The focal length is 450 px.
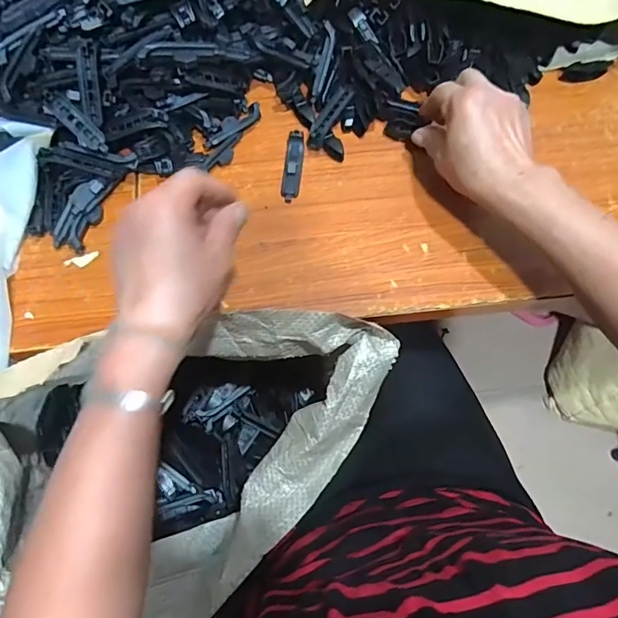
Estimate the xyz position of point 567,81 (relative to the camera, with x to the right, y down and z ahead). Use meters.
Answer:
(0.278, -0.243, 0.505)

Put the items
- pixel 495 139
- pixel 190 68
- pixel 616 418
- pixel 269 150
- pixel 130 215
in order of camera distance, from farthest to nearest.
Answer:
1. pixel 616 418
2. pixel 269 150
3. pixel 190 68
4. pixel 495 139
5. pixel 130 215

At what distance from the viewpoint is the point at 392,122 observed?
19.05 inches

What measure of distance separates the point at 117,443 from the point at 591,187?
0.48m

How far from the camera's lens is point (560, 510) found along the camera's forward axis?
90.1cm

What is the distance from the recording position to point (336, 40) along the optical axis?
0.47 metres

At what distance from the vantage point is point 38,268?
44.0 cm

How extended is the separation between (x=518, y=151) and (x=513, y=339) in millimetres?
888

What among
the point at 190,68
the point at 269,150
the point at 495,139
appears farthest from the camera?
the point at 269,150

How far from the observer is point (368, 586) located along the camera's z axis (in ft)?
0.92

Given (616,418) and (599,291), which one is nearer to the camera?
(599,291)

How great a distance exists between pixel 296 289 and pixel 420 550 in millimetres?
237

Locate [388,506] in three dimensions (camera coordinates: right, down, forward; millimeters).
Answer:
(73, 181, 408)

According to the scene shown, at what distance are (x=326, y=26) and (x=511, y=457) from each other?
875 millimetres

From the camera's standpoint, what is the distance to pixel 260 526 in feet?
1.21

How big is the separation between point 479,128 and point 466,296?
143mm

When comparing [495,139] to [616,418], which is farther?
[616,418]

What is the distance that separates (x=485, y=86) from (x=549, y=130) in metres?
0.14

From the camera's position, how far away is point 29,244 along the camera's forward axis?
446 millimetres

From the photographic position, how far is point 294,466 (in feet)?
1.27

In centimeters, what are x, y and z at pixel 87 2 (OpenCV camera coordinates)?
(-19.2, -26.5, 40.2)

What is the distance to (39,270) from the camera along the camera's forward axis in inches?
17.28

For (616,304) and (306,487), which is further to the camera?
(306,487)
